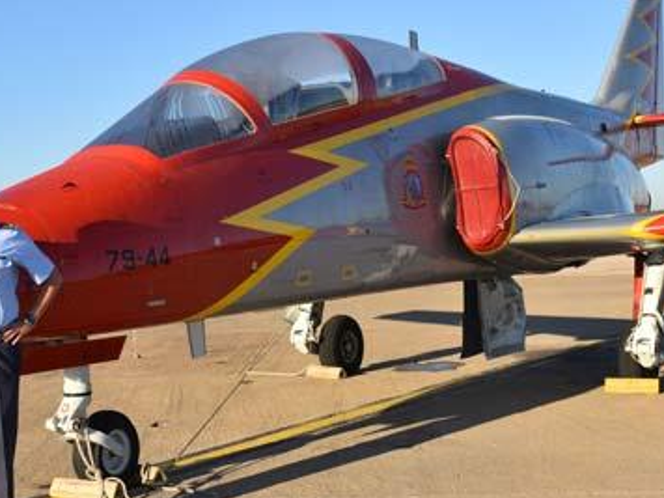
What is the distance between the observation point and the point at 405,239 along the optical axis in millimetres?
8055

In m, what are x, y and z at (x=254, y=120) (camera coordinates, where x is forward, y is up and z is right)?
(6.90, 0.92, -0.56)

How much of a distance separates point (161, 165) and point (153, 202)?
0.39m

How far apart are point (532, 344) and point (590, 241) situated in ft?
15.6

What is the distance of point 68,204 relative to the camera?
558cm

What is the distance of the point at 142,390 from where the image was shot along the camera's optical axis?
10.3 m

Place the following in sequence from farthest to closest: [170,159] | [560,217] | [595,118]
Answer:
[595,118] → [560,217] → [170,159]

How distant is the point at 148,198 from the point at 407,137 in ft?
9.85

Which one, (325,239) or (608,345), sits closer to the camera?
(325,239)

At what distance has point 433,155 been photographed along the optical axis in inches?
336

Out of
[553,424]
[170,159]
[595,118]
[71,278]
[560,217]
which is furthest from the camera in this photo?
[595,118]

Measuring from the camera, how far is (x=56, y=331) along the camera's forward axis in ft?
17.6

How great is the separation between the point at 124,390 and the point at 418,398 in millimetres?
3239

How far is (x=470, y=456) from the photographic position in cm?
681

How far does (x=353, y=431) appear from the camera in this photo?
7840 millimetres

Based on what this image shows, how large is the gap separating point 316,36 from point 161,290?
2.97 m

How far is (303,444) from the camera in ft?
24.1

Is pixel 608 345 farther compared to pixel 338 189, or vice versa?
pixel 608 345

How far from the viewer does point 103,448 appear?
599cm

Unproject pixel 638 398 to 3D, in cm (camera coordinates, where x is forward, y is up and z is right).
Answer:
(920, -141, 288)

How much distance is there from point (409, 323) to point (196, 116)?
11.0 m

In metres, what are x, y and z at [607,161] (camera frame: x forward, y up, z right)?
(10.89, 0.97, 3.05)

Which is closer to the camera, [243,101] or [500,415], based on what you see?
[243,101]
